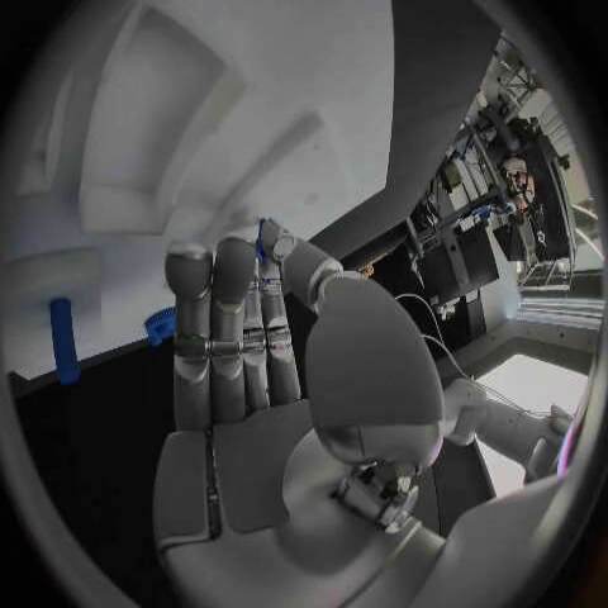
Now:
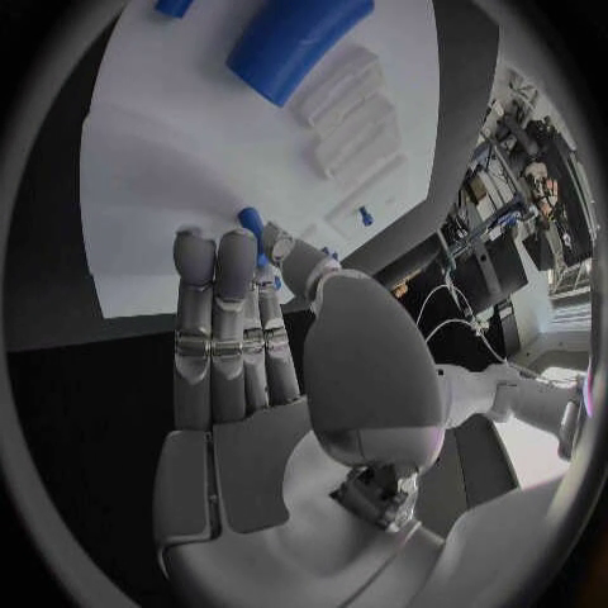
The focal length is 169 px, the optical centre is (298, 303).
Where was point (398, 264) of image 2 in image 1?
[363, 247]
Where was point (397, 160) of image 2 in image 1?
[304, 126]
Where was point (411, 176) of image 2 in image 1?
[350, 156]
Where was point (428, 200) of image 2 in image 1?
[389, 190]
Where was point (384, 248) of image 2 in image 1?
[334, 244]
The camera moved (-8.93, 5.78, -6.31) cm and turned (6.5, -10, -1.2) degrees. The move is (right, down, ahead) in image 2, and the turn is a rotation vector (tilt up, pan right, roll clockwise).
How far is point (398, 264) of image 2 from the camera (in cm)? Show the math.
Same point in image 1: (363, 247)
Lens distortion: too large to triangulate
Depth ≈ 120.0 cm
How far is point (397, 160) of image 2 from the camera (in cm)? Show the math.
Same point in image 1: (304, 126)
Lens distortion: too large to triangulate
Depth ≈ 14.2 cm
